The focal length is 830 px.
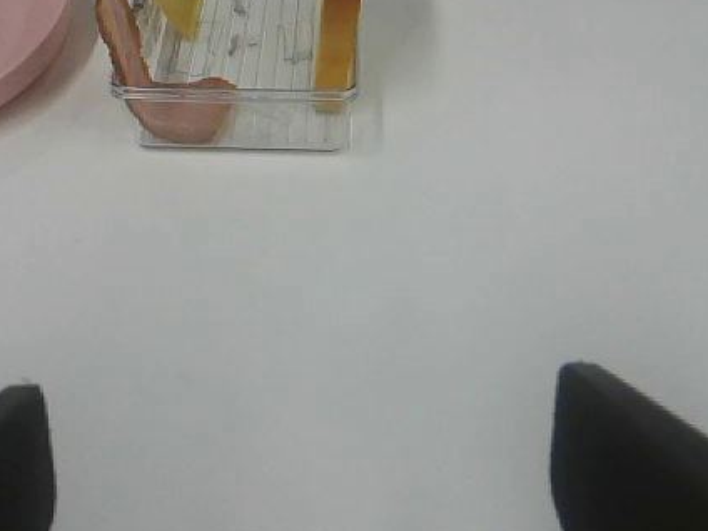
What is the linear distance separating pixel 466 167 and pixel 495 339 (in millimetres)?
109

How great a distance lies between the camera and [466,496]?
1.162ft

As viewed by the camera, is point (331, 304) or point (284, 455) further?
point (331, 304)

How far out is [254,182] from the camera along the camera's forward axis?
0.45 metres

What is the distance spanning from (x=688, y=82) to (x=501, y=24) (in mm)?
116

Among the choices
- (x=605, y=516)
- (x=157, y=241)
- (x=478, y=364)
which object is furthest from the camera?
(x=157, y=241)

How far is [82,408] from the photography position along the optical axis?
36.9 cm

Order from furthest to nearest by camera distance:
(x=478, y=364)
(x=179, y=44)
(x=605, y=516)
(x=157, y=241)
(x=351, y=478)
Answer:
(x=179, y=44) → (x=157, y=241) → (x=478, y=364) → (x=351, y=478) → (x=605, y=516)

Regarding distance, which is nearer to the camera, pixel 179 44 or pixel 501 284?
pixel 501 284

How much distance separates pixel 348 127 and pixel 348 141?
0.01 metres

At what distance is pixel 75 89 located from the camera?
1.602 ft

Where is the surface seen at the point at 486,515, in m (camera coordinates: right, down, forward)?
(0.053, 0.100, 0.350)

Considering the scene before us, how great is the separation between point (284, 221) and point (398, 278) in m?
0.07

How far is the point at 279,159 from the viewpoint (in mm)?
461

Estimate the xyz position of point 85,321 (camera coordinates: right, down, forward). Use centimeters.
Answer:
(-12.9, 2.7, 39.5)

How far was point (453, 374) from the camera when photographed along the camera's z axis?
387mm

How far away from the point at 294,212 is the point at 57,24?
19.1cm

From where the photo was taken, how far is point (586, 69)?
1.679 ft

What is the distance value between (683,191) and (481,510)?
0.698 ft

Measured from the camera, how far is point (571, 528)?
11.9 centimetres

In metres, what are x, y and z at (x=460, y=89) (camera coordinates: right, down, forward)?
(0.063, -0.105, 0.499)

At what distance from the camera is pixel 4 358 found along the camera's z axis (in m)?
0.38
